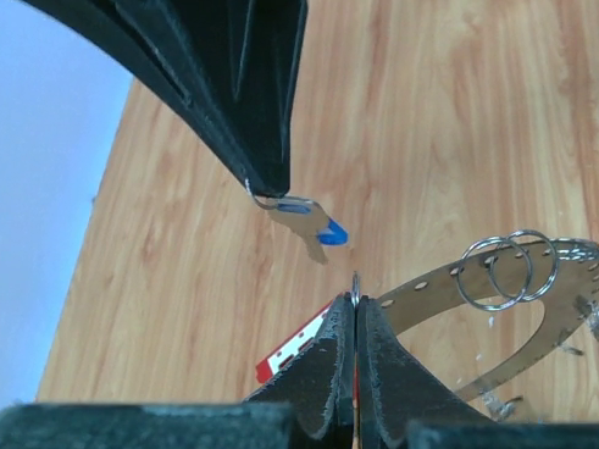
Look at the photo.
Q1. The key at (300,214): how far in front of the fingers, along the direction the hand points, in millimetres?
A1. roughly 65 mm

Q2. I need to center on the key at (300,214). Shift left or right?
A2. left

